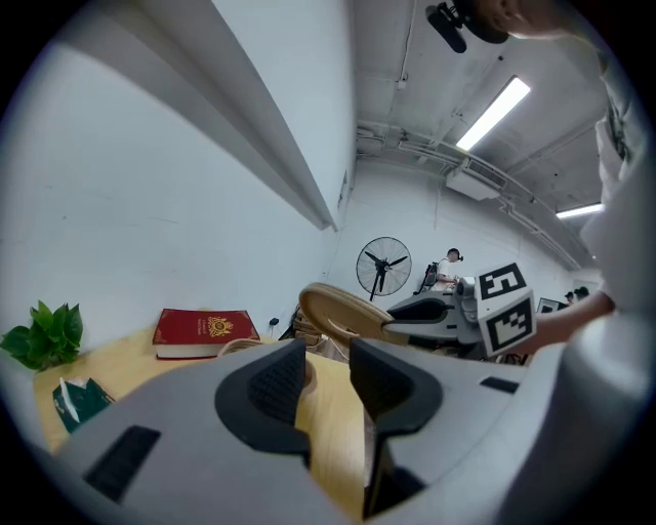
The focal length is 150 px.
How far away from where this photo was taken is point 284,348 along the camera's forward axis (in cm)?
9.3

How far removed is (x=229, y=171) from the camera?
0.48 m

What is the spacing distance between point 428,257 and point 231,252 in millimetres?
3352

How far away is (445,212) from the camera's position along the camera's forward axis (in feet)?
9.17

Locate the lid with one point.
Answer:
(344, 310)

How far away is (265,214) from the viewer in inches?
32.18

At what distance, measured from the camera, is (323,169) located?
3.425 ft

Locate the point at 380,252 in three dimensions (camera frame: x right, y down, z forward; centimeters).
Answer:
(71.8, -13.2, 203.1)

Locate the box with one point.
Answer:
(238, 348)

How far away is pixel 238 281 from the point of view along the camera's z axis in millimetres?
720

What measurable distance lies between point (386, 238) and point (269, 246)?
1.58 meters

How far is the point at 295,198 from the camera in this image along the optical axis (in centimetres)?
113.4

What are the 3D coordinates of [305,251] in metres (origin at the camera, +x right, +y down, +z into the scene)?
(-0.256, -0.126, 1.791)

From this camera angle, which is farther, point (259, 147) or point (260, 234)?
point (260, 234)

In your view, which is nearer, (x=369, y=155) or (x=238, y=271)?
(x=238, y=271)

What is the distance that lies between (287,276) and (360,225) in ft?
6.80

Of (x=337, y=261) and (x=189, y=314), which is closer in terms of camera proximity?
(x=189, y=314)

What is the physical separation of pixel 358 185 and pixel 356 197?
28.2cm

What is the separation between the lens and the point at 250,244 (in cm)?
75.3
